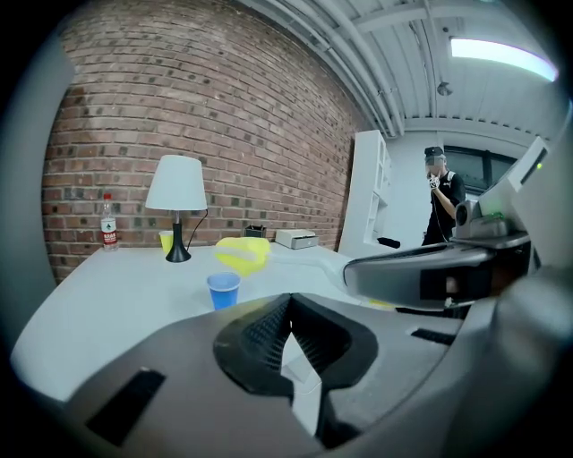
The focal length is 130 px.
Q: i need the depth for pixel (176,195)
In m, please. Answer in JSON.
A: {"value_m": 0.323}
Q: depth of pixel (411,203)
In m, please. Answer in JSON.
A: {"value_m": 1.711}
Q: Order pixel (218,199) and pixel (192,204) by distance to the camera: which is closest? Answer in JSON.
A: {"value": "pixel (192,204)"}
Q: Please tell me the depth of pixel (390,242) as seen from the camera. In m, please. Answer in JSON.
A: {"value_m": 1.335}
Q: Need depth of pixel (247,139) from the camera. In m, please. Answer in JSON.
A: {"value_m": 0.631}
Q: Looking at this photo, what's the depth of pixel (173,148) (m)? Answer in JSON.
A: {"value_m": 0.424}
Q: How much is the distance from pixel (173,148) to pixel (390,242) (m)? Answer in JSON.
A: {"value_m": 1.970}
